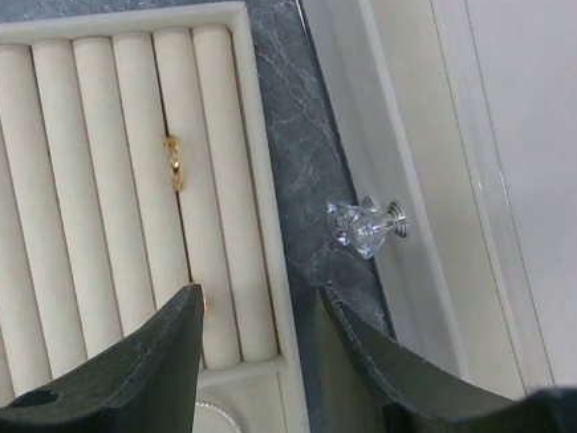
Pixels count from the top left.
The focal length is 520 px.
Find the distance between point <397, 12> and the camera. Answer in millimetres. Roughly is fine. 194 mm
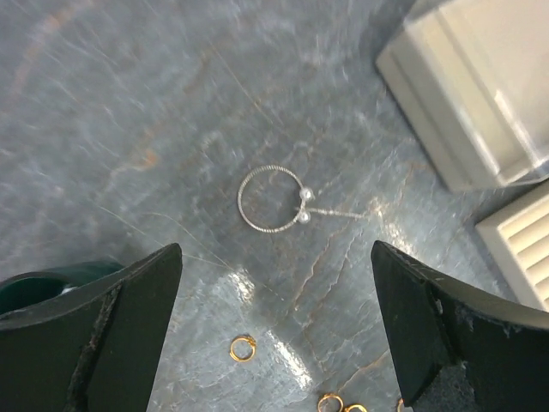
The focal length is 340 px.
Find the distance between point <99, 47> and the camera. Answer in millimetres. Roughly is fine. 296 mm
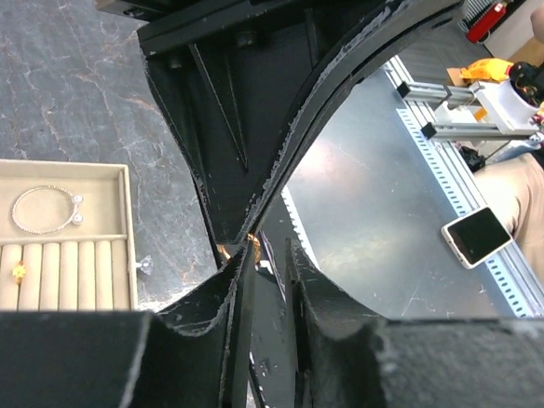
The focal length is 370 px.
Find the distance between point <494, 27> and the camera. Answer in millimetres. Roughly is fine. 3342 mm
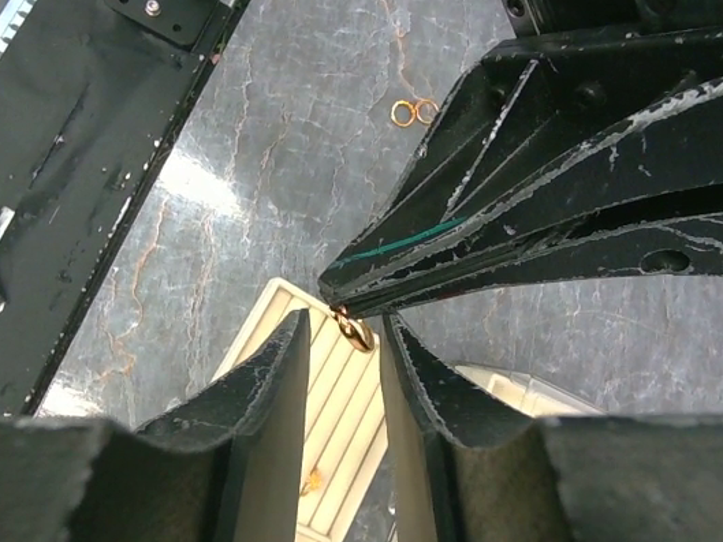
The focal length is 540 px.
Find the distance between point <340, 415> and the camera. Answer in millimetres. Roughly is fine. 401 mm
